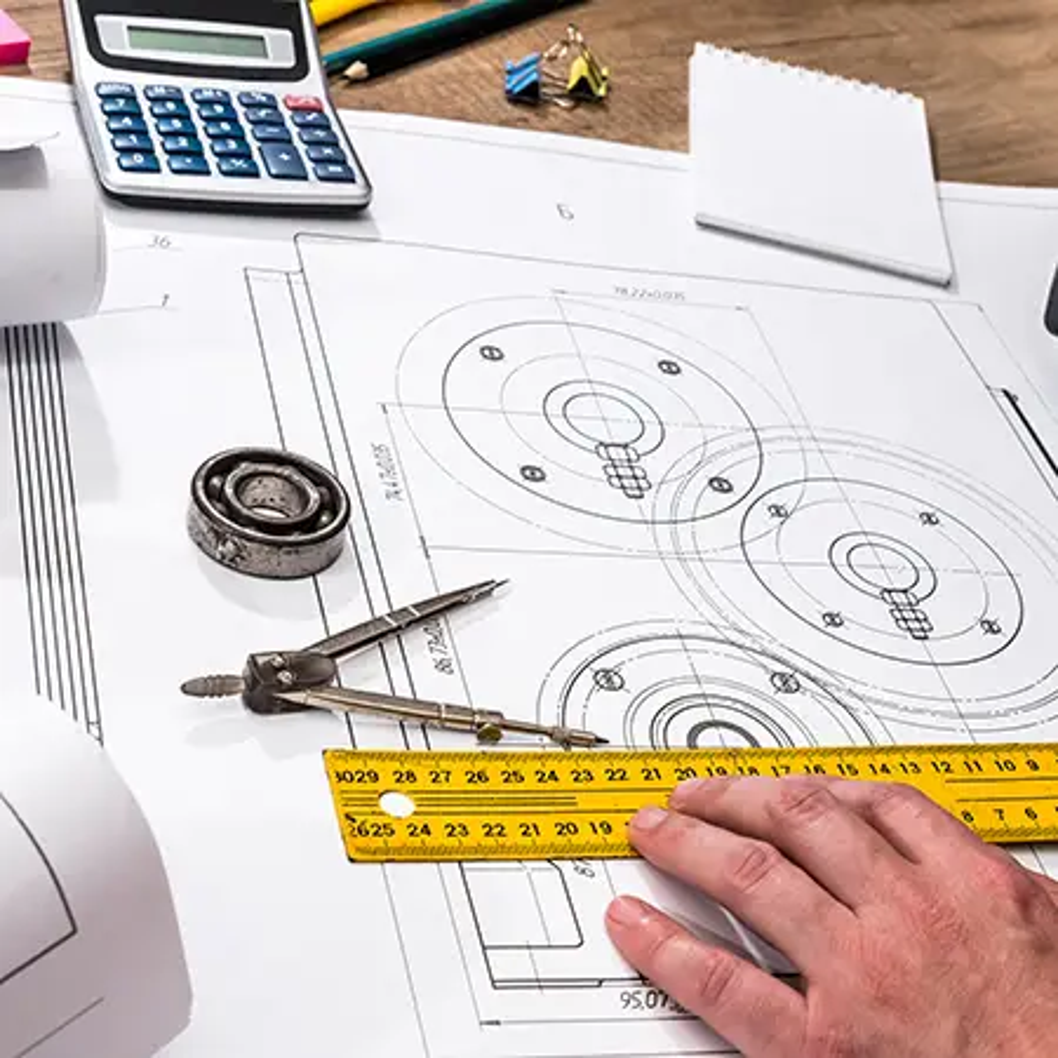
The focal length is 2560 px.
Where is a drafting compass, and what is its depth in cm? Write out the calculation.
Position in the image: (323, 680)
Edge pixels: (191, 680), (605, 741)
Size in pixels = sqrt((605 - 191)^2 + (741 - 680)^2) = 418 px
Actual size ≈ 12.4 cm
Depth = focal length * actual size / size in pixels = 2560 * 12.4 / 418 = 75.9 cm
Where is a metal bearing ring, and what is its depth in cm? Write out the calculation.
Position in the image: (269, 513)
Edge pixels: (191, 494), (344, 532)
Size in pixels = sqrt((344 - 191)^2 + (532 - 494)^2) = 158 px
Actual size ≈ 4.9 cm
Depth = focal length * actual size / size in pixels = 2560 * 4.9 / 158 = 79.4 cm
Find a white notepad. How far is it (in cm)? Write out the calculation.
Position in the image: (814, 163)
Edge pixels: (692, 95), (946, 238)
Size in pixels = sqrt((946 - 692)^2 + (238 - 95)^2) = 291 px
Actual size ≈ 11.9 cm
Depth = focal length * actual size / size in pixels = 2560 * 11.9 / 291 = 104.7 cm
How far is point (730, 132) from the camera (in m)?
1.052
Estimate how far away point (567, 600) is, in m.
0.821
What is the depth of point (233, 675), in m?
0.758
